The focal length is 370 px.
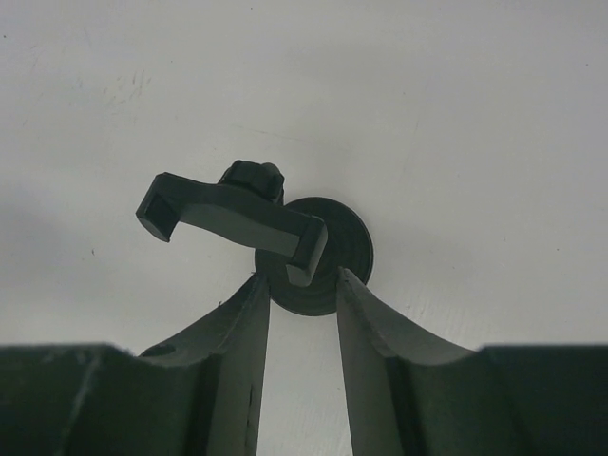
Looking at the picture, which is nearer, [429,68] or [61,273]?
[429,68]

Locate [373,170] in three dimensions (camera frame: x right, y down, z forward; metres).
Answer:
(0.067, -0.061, 0.362)

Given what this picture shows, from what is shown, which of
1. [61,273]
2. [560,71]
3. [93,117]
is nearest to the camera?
[560,71]

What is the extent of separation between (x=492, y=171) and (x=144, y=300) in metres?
0.363

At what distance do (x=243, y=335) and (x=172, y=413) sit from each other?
0.120 ft

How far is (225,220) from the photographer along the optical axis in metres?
0.155

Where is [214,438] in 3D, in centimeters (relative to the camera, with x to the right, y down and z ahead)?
(-1.7, 3.7, 6.7)

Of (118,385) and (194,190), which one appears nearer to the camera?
(118,385)

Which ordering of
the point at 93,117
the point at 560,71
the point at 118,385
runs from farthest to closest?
the point at 93,117, the point at 560,71, the point at 118,385

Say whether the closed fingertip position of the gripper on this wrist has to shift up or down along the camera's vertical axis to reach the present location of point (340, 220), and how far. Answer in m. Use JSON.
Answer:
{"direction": "up", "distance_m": 0.029}

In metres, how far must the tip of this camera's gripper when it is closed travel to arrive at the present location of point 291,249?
0.012

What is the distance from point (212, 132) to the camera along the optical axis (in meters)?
0.399

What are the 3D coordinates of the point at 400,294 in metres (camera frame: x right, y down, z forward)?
(0.087, 0.056, 0.337)

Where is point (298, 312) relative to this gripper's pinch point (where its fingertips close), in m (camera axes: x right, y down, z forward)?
(-0.005, 0.055, 0.193)

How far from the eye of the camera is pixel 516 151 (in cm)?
34.3

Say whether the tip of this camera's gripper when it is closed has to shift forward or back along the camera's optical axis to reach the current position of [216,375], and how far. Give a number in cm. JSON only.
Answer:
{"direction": "back", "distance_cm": 8.6}

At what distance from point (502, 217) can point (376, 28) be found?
0.234 meters

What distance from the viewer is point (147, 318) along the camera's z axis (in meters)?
0.373

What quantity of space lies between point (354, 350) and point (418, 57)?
0.366 meters

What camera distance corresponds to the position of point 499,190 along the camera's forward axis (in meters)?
0.339

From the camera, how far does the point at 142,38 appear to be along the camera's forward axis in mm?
437

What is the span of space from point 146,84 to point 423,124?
0.312 m

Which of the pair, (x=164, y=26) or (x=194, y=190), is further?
(x=164, y=26)

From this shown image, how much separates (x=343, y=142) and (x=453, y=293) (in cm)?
17.8

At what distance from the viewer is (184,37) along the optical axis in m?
0.428

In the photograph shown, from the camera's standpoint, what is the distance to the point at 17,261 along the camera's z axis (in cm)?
41.1

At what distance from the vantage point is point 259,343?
0.118m
